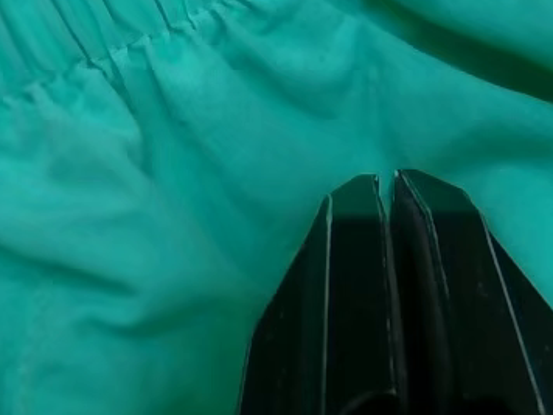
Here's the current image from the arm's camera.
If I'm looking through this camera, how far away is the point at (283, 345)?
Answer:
6.5 cm from the camera.
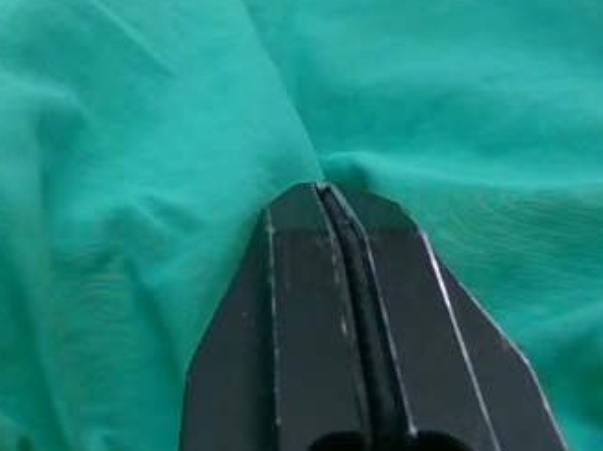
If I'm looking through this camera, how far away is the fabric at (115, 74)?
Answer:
11.4 cm from the camera.
